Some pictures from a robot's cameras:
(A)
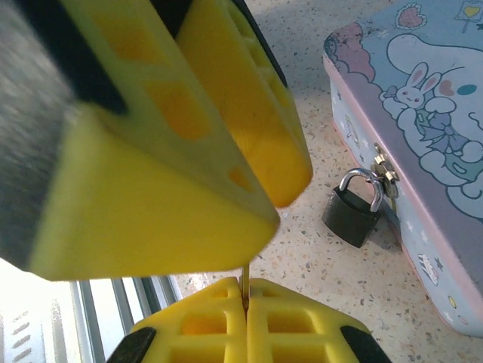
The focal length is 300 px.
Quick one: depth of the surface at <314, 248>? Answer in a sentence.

From the lens, the surface at <314, 248> is about 20.2 centimetres away.

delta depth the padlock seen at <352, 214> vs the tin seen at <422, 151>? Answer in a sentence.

The distance from the camera to the padlock seen at <352, 214> exceeds that to the tin seen at <422, 151> by 4.7 centimetres.

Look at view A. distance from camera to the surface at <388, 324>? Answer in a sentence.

The depth of the surface at <388, 324> is 17.1 centimetres.

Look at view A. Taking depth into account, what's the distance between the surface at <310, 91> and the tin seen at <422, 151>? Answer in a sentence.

The distance separating the surface at <310, 91> and the tin seen at <422, 151> is roughly 14.6 centimetres.

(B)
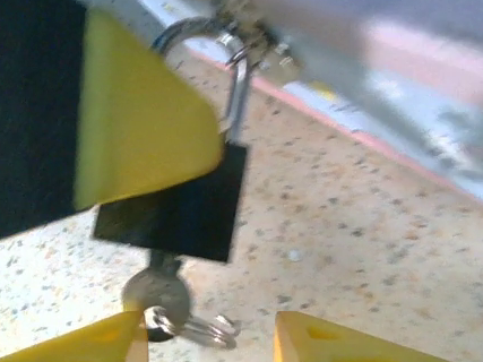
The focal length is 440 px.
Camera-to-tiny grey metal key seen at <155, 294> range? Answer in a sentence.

The depth at the tiny grey metal key seen at <155, 294> is 9.7 centimetres.

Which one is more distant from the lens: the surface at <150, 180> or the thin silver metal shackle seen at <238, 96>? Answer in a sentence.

Of the surface at <150, 180> and the thin silver metal shackle seen at <238, 96>, the more remote from the camera is the thin silver metal shackle seen at <238, 96>.

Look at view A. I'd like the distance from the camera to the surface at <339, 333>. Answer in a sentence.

The camera is separated from the surface at <339, 333> by 6.1 centimetres.

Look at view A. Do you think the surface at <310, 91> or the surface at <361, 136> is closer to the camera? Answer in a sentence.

Between the surface at <310, 91> and the surface at <361, 136>, the one more in the foreground is the surface at <361, 136>.

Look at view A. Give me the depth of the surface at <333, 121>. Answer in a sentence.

The distance from the camera to the surface at <333, 121> is 24.0 centimetres.

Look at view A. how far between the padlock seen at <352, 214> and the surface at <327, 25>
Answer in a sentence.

Going straight from the padlock seen at <352, 214> to the surface at <327, 25> covers 20.4 centimetres.

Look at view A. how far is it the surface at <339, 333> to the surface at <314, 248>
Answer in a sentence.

In the real scene, the surface at <339, 333> and the surface at <314, 248> are separated by 14.5 centimetres, point to point.

